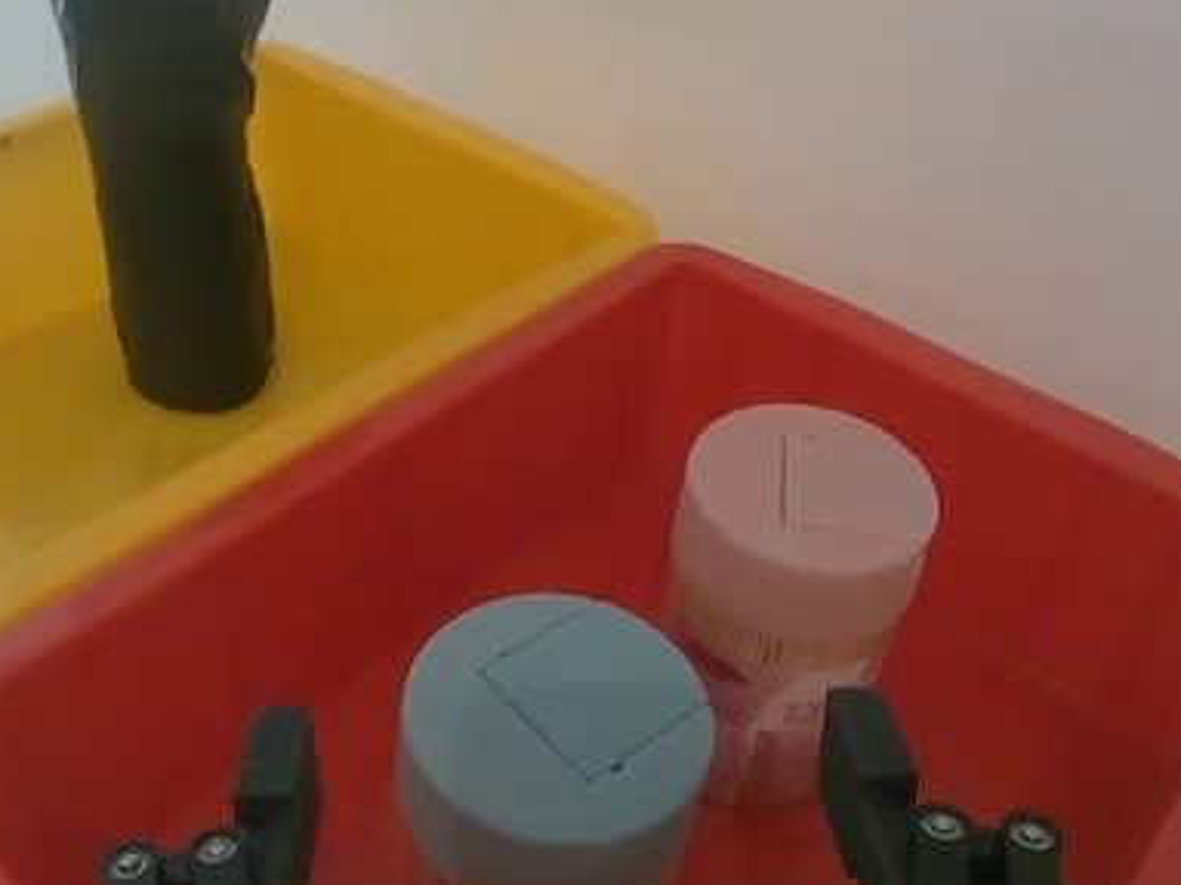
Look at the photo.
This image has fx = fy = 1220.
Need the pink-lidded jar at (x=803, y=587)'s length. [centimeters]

8.4 centimeters

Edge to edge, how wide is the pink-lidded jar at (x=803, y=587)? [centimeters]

4.3 centimeters

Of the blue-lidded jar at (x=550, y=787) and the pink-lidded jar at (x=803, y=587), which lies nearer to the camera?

The blue-lidded jar

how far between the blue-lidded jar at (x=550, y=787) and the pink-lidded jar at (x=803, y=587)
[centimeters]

6.9 centimeters

